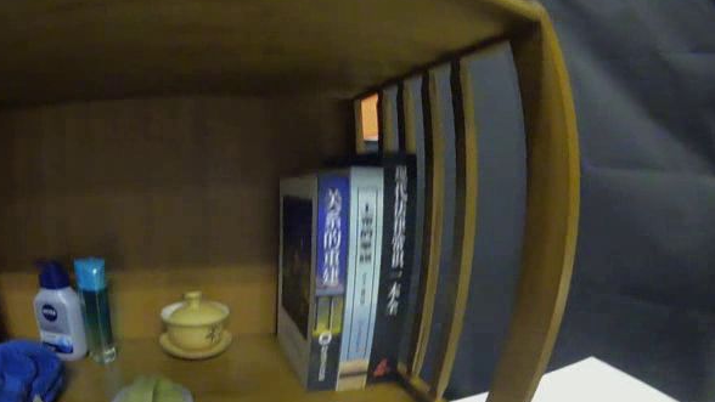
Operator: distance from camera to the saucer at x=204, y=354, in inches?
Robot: 17.5 inches from the camera.
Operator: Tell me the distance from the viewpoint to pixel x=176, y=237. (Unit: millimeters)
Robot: About 508 millimeters from the camera.
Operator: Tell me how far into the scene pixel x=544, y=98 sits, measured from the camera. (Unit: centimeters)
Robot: About 26.3 centimeters.
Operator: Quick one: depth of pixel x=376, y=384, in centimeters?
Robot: Estimated at 41.0 centimeters.
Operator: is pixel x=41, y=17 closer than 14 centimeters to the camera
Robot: no
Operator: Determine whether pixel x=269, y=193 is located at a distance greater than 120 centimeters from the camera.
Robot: no
